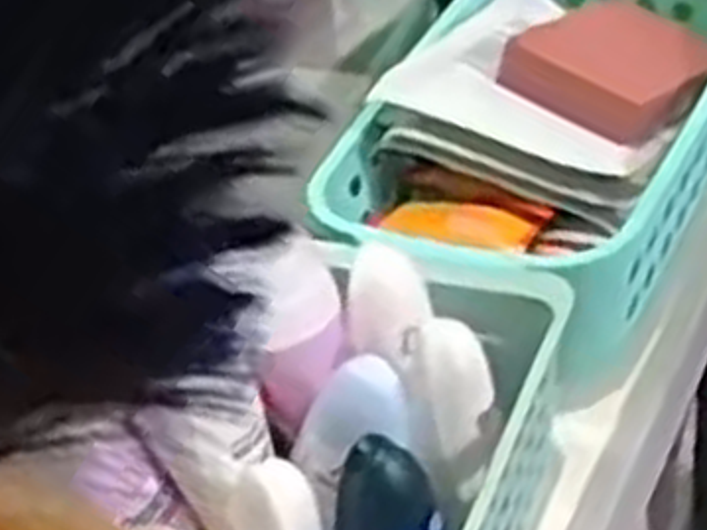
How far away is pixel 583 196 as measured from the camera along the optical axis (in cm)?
61.5

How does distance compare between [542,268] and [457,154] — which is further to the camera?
[457,154]

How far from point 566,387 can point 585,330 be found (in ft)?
0.081

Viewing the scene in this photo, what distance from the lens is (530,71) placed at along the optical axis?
0.659 m

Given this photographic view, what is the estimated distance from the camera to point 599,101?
25.74 inches

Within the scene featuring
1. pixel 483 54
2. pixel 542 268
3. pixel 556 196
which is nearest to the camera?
pixel 542 268

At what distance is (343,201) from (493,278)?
0.133m

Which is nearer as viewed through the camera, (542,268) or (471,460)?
(471,460)

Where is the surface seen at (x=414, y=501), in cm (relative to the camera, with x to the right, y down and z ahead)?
(1.9, 7.3, 46.4)

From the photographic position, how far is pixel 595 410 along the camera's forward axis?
2.025ft

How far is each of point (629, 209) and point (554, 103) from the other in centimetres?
7.1

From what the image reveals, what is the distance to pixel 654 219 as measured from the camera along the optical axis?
2.100 ft

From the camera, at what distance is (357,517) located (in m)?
0.459

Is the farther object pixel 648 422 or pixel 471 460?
pixel 648 422

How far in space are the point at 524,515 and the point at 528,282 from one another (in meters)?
0.085

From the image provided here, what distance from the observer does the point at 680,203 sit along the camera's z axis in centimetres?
66.3

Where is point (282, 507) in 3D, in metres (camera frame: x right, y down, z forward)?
(-0.021, 0.071, 0.446)

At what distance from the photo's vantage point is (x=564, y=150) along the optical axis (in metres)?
0.675

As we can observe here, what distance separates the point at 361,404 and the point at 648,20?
31.7 cm

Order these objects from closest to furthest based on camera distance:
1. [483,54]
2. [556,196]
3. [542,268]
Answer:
[542,268], [556,196], [483,54]

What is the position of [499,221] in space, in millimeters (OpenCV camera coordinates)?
(61, -18, 633)

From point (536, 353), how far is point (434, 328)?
0.059 meters

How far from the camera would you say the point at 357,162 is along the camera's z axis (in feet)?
2.171
